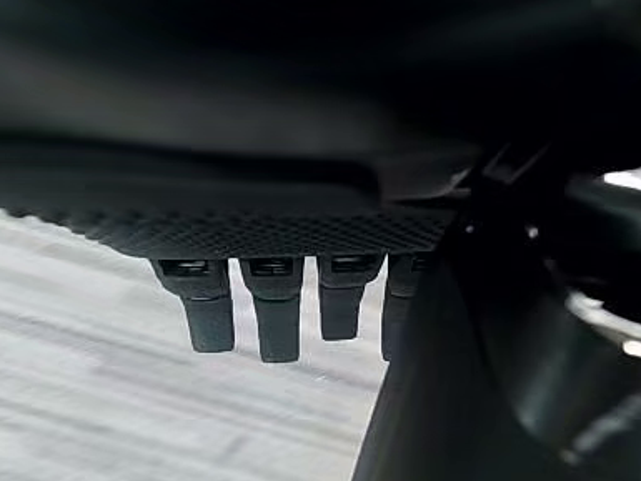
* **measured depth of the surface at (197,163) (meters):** 0.066
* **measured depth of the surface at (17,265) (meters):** 0.652
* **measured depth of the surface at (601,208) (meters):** 0.062
